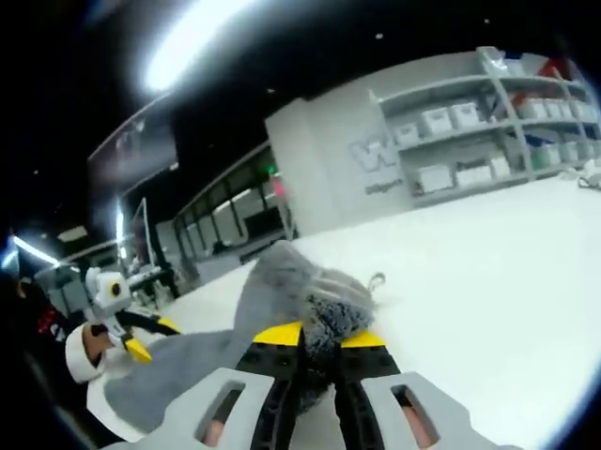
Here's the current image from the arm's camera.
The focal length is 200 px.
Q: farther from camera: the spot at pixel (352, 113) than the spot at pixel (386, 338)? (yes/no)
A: Yes.
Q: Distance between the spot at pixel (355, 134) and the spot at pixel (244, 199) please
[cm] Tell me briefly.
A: Estimated: 271 centimetres.
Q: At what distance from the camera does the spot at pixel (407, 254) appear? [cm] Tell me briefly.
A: Around 38 centimetres.
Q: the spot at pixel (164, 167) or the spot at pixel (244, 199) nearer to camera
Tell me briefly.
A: Going with the spot at pixel (164, 167).
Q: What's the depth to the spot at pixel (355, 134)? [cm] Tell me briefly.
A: Somewhere near 241 centimetres.
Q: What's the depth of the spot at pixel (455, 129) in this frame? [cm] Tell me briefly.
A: Approximately 138 centimetres.
